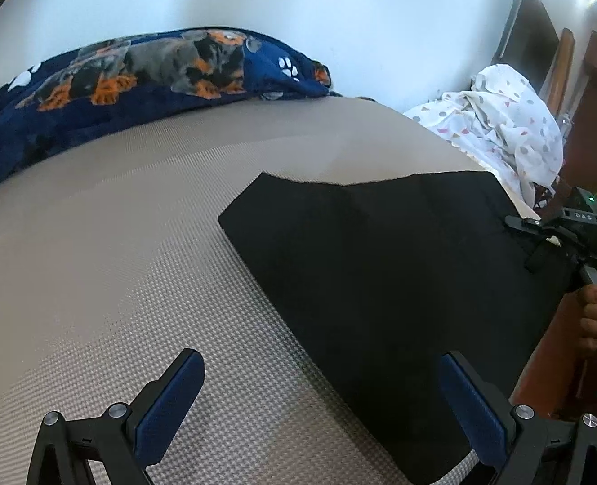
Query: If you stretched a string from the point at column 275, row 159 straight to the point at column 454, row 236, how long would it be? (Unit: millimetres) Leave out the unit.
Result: 225
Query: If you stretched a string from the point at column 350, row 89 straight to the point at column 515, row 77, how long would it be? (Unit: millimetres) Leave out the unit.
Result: 812
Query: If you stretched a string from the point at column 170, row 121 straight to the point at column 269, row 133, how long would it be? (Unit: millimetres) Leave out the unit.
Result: 176
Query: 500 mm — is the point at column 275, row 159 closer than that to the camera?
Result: yes
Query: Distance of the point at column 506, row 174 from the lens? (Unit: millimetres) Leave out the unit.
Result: 702
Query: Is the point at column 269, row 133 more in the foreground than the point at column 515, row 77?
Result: yes
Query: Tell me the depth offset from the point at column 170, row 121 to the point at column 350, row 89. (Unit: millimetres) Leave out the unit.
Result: 355
